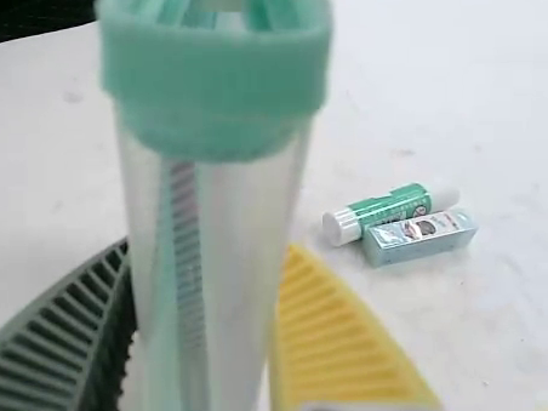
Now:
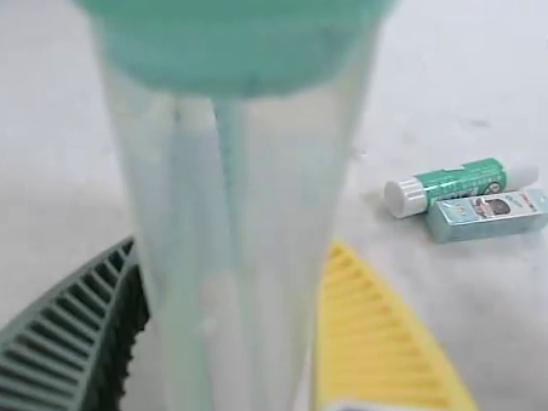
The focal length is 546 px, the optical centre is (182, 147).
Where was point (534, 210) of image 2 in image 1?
[456, 228]
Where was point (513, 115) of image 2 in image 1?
[435, 142]
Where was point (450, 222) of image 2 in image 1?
[382, 246]
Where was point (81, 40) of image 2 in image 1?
[32, 100]
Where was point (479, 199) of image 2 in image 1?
[407, 222]
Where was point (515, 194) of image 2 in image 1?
[440, 215]
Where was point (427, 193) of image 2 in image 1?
[360, 221]
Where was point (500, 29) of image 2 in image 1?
[419, 64]
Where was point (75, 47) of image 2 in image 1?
[26, 107]
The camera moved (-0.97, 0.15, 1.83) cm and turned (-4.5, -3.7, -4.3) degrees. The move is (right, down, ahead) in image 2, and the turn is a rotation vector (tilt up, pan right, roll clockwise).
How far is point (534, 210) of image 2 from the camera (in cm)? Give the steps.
In image 1: (456, 228)
Lens distortion: small
With the camera's turn undone = (456, 228) rotated by (4.5, 3.7, 4.3) degrees = (493, 209)
Disparity in x = 493 − 534 = -41 px
Pixels from centre = 493 − 182 = 311 px
Depth = (focal length × move right − pixels from centre × move ahead) / disparity = (546 × (-0.97) − 311 × 1.83) / (-41) = (-529.62 − 569.13) / (-41) = -1098.75 / (-41) = 26.8 cm
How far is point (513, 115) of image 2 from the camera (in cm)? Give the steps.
In image 1: (435, 142)
Lens distortion: small
With the camera's turn undone = (435, 142) rotated by (4.5, 3.7, 4.3) degrees = (481, 119)
Disparity in x = 481 − 513 = -32 px
Pixels from centre = 481 − 182 = 299 px
Depth = (focal length × move right − pixels from centre × move ahead) / disparity = (546 × (-0.97) − 299 × 1.83) / (-32) = (-529.62 − 547.17) / (-32) = -1076.79 / (-32) = 33.6 cm
